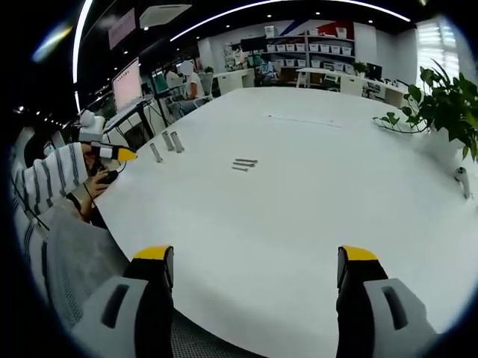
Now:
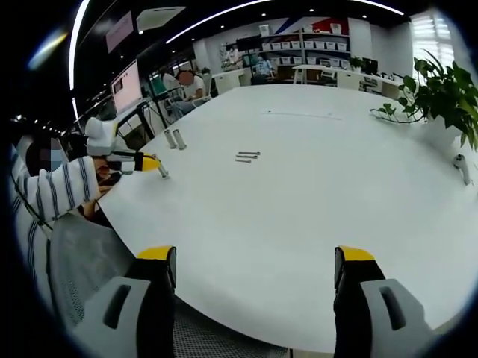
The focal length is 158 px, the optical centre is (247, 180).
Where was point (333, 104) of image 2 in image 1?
[335, 110]
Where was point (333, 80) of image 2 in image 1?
[336, 84]
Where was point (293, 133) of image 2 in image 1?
[292, 140]
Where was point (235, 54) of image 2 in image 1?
[241, 54]
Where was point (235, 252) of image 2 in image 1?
[226, 265]
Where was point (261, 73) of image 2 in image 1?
[264, 74]
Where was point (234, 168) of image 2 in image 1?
[231, 174]
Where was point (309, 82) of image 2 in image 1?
[312, 85]
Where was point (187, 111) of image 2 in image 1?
[188, 111]
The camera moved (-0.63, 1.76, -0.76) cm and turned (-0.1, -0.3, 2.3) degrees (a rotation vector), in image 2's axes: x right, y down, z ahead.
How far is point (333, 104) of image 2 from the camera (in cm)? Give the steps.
In image 1: (335, 110)
Lens distortion: too large to triangulate
Depth by eye: about 53.5 cm
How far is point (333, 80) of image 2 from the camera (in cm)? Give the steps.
In image 1: (336, 84)
Lens distortion: too large to triangulate
Depth by eye: about 310.8 cm
